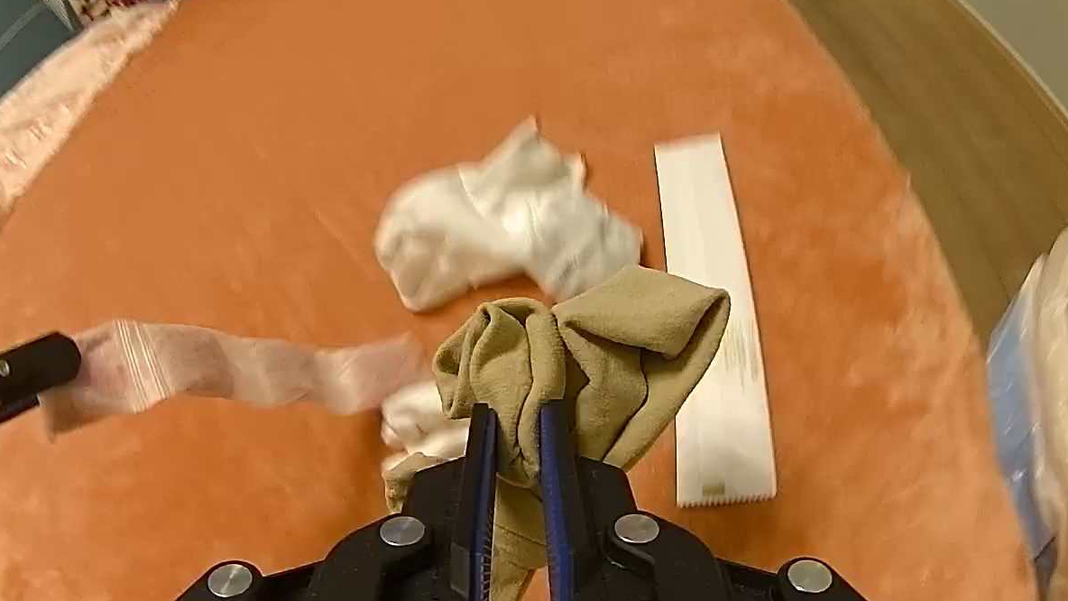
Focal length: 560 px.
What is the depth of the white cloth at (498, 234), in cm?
32.0
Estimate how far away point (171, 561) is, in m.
0.27
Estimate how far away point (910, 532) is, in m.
0.18
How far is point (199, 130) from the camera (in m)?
0.63
